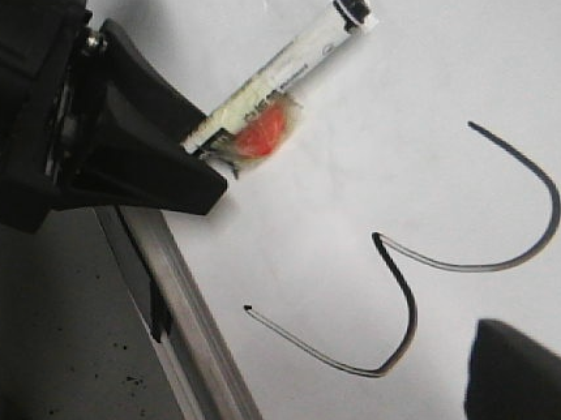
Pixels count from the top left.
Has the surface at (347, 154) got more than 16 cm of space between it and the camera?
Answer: yes
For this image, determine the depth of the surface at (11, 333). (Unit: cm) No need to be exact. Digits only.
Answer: 120
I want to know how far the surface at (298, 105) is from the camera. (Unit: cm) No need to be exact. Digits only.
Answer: 30
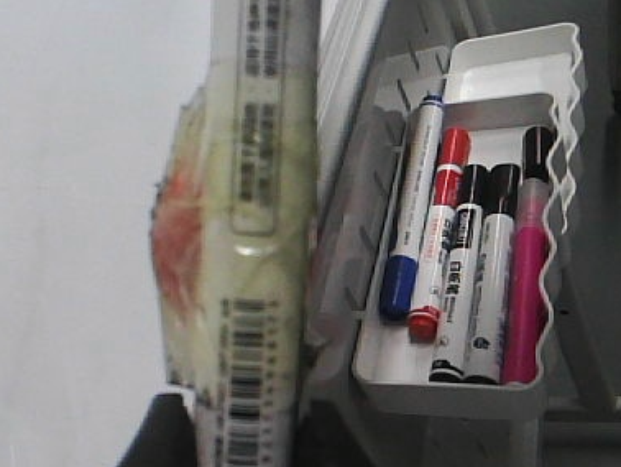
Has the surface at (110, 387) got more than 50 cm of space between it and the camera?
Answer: no
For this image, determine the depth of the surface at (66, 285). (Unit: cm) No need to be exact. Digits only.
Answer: 21
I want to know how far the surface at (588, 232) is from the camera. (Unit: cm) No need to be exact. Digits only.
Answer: 127
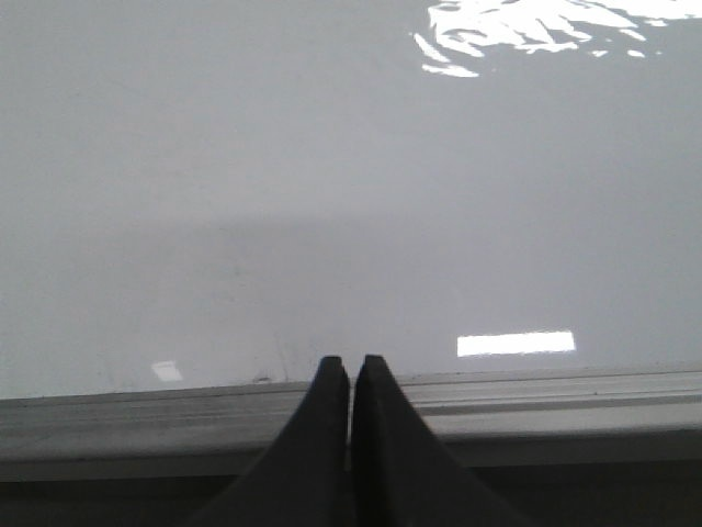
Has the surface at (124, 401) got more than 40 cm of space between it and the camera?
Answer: no
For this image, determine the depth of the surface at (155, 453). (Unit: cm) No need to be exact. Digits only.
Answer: 18
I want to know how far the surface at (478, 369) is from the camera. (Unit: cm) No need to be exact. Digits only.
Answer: 17
